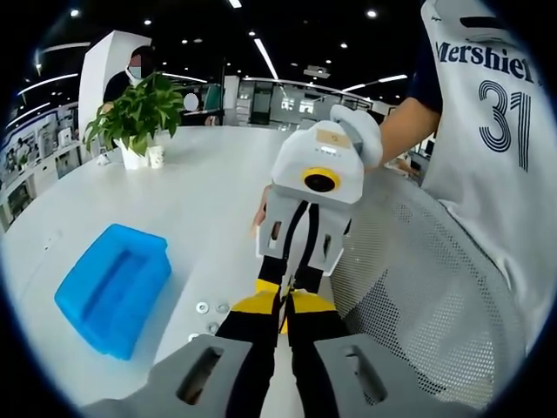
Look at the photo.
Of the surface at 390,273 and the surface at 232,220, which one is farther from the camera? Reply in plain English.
Looking at the surface at 232,220 and the surface at 390,273, the one further back is the surface at 232,220.
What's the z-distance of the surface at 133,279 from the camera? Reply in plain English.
The range from the camera to the surface at 133,279 is 18 centimeters.
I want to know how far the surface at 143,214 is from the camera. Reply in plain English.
The range from the camera to the surface at 143,214 is 30 centimeters.
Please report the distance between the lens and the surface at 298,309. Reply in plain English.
From the viewpoint of this photo, the surface at 298,309 is 9 centimeters away.
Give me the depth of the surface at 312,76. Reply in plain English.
The surface at 312,76 sits 419 centimeters from the camera.
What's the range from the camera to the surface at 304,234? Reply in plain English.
The distance from the camera to the surface at 304,234 is 33 centimeters.
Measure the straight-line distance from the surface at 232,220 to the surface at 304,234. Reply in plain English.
Measured point to point, the surface at 232,220 and the surface at 304,234 are 14 centimeters apart.
